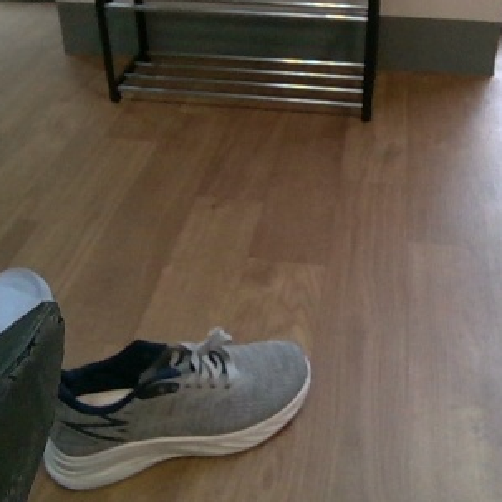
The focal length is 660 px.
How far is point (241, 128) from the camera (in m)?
1.149
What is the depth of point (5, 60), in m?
1.379
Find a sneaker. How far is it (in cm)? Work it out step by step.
Pixel: (153, 403)
Edge pixels: (159, 344), (187, 455)
Size in pixels = sqrt((187 - 159)**2 + (455 - 344)**2) = 114 px
Physical size ~ 10.5 cm
Depth = focal length * physical size / size in pixels = 660 * 10.5 / 114 = 60.8 cm
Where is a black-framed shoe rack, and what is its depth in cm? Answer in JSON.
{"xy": [337, 86], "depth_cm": 129.6}
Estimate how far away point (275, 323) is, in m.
0.761
